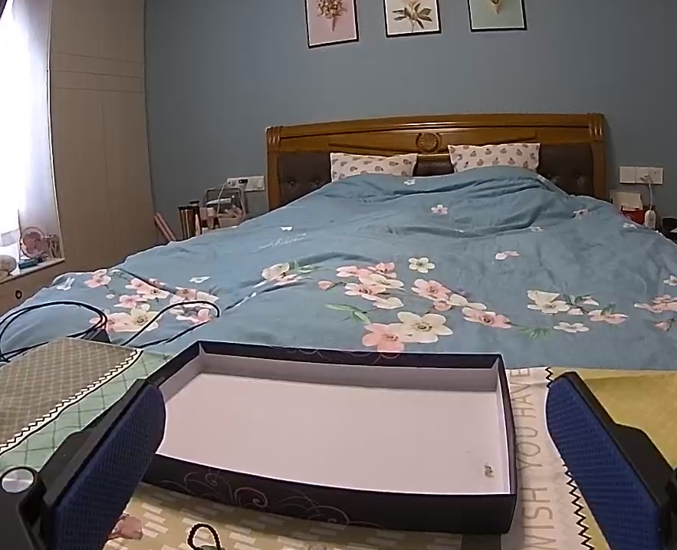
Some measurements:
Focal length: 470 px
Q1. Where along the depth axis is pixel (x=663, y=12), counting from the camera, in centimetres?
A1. 175.0 centimetres

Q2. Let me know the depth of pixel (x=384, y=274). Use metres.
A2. 0.954 metres

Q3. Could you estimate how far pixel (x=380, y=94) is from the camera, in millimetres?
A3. 2376 millimetres

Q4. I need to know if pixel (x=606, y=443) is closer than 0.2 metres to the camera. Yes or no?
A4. Yes

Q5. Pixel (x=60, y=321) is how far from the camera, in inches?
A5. 34.3 inches

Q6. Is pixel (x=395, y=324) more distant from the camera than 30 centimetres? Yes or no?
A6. Yes

